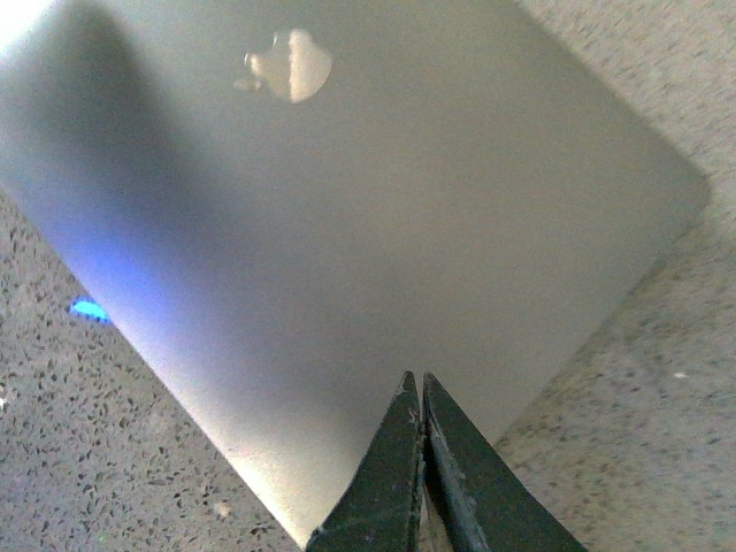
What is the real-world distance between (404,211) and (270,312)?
0.062 m

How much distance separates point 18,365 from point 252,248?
0.295 feet

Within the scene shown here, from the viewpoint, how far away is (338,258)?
168 mm

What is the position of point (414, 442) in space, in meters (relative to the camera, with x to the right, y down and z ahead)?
(0.008, 0.026, 0.075)

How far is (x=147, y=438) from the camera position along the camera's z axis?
15.6 centimetres

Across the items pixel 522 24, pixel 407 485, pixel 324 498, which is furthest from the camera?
pixel 522 24

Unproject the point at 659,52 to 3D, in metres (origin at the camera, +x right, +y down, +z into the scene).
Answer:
(0.142, -0.112, 0.221)

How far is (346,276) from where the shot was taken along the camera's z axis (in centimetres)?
16.6

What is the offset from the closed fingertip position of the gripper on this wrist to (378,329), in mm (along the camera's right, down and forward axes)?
(-4, -6, 62)

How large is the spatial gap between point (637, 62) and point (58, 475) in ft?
0.972

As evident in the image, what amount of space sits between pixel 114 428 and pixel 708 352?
0.748ft

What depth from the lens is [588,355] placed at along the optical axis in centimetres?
17.8

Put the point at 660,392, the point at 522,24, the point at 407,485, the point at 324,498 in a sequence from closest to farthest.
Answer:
the point at 407,485, the point at 324,498, the point at 660,392, the point at 522,24

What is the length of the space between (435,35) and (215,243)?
12.8 centimetres

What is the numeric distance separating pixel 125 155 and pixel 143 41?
51mm

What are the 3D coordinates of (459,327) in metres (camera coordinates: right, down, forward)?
(0.033, 0.016, 0.164)

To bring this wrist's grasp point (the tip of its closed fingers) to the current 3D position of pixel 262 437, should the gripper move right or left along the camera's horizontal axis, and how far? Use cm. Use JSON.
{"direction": "left", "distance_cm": 4.3}

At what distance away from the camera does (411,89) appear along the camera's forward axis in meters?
0.187

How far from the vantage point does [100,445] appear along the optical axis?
154 mm

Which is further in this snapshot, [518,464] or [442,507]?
[518,464]

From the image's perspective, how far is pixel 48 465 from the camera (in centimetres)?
15.2

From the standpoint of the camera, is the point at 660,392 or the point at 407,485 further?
the point at 660,392

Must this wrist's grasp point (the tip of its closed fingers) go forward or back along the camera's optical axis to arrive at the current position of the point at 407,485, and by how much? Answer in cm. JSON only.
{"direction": "back", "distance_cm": 3.4}

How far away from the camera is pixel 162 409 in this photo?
0.517 ft

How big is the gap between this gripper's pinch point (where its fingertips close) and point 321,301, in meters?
0.069

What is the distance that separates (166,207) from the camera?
16.8cm

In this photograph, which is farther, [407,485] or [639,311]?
[639,311]
